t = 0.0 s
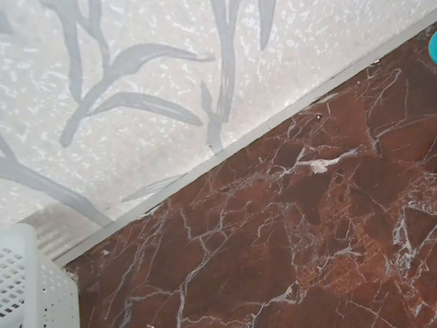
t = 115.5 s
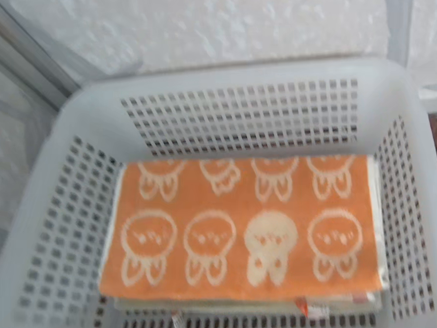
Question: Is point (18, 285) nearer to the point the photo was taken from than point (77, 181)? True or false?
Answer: True

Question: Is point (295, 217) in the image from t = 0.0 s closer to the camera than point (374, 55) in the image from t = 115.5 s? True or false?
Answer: False

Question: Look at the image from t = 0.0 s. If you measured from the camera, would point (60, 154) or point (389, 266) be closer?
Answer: Point (389, 266)

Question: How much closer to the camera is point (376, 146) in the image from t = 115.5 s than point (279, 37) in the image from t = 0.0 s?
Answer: 0.134 m

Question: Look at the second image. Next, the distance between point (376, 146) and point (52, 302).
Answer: 0.335 m

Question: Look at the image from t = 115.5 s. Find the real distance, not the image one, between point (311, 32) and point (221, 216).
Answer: 0.203 m

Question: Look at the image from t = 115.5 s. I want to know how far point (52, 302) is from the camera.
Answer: 0.335 m

